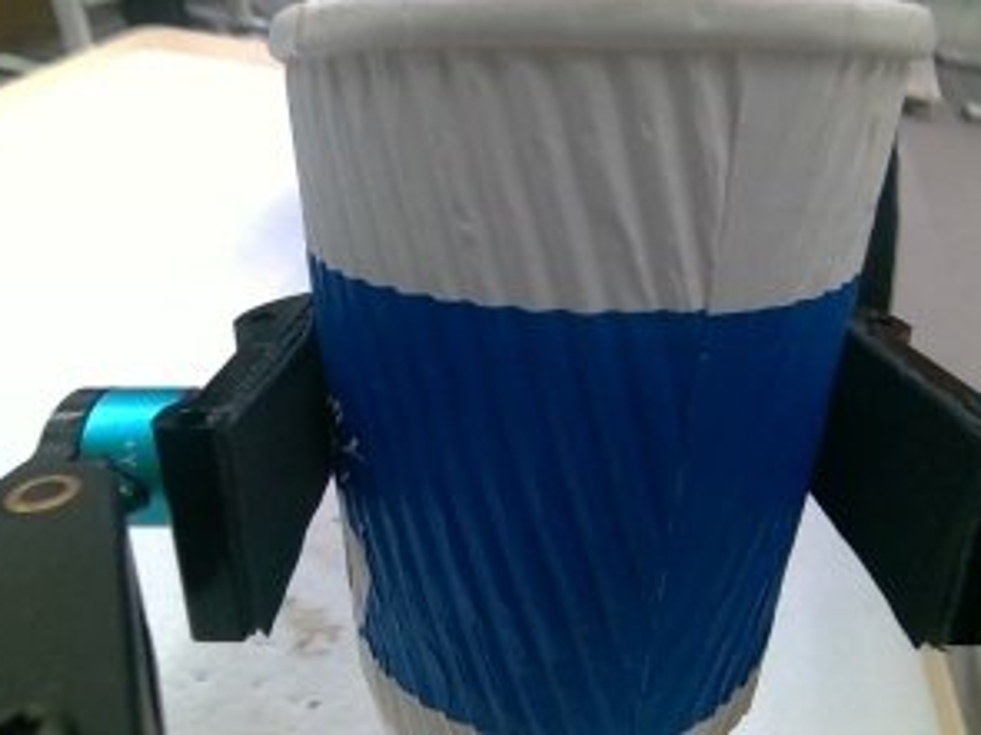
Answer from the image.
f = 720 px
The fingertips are 12 centimetres off the table.
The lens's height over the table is 19 centimetres.
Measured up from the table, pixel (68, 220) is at 0 centimetres.
